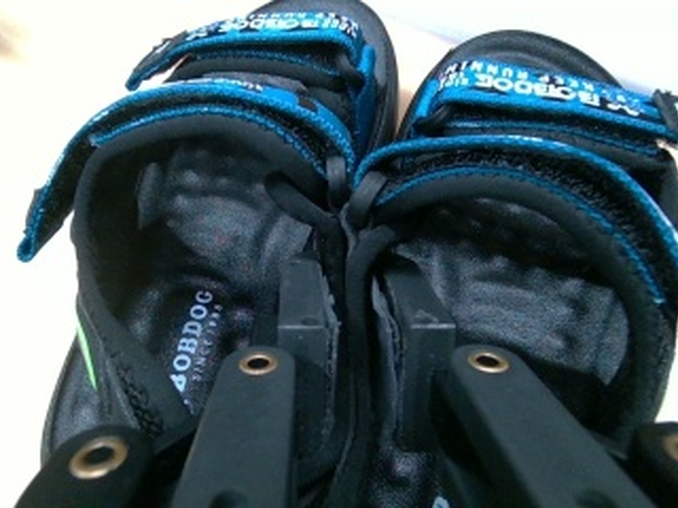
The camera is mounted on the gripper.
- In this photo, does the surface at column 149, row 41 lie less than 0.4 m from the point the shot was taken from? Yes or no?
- yes
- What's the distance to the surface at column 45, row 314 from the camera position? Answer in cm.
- 18 cm
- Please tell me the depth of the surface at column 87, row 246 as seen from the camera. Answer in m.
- 0.12 m
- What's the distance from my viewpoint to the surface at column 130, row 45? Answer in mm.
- 244 mm
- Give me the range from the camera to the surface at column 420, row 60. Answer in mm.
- 226 mm
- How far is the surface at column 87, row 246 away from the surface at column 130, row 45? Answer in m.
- 0.18 m
